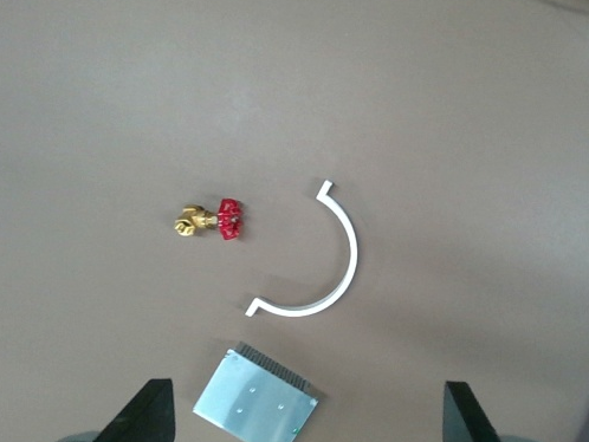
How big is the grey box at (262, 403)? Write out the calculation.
True span ~ 13.1 cm
Edge pixels: (213, 374), (302, 427)
Span in pixels = sqrt((302 - 213)**2 + (427 - 374)**2) = 104 px
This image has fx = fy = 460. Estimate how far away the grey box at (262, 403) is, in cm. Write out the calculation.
Distance from the camera = focal length * true span / span in pixels = 460 * 13.1 / 104 = 57.9 cm
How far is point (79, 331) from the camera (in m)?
0.61
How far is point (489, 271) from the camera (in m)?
0.59
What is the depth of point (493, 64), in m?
0.56
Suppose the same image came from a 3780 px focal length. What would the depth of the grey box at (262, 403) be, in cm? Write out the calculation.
Distance from the camera = focal length * true span / span in pixels = 3780 * 13.1 / 104 = 476.1 cm
